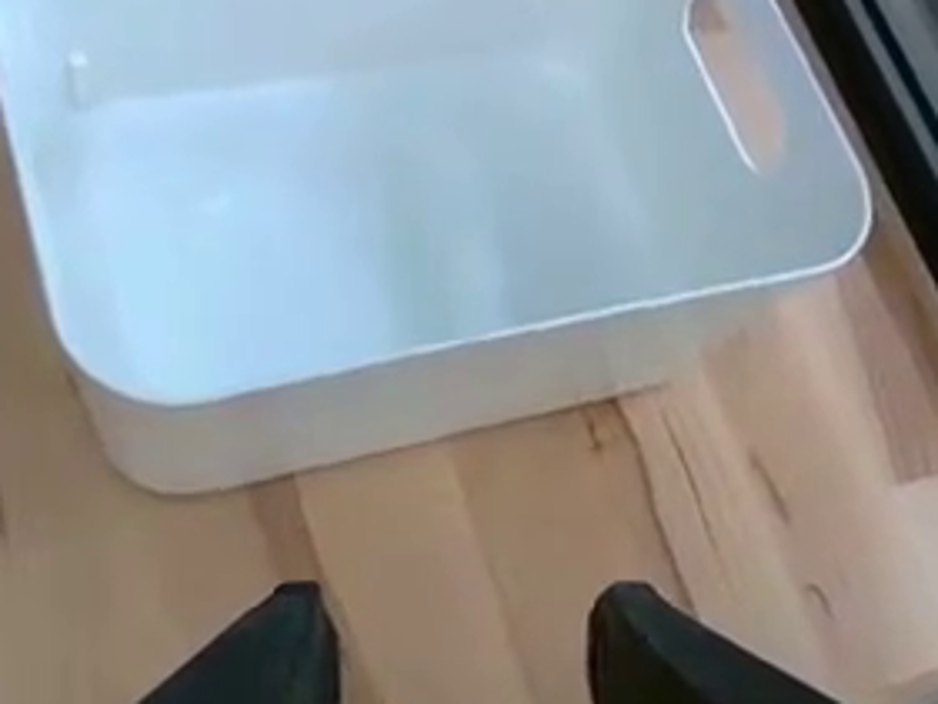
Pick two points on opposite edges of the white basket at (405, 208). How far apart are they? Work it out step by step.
Actual span ≈ 20.7 cm
Opposite edges: (28, 203), (786, 28)
Span in pixels = √((786 − 28)² + (203 − 28)²) = 778 px
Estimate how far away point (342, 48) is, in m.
0.33
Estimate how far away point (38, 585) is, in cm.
27.2
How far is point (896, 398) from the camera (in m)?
0.34
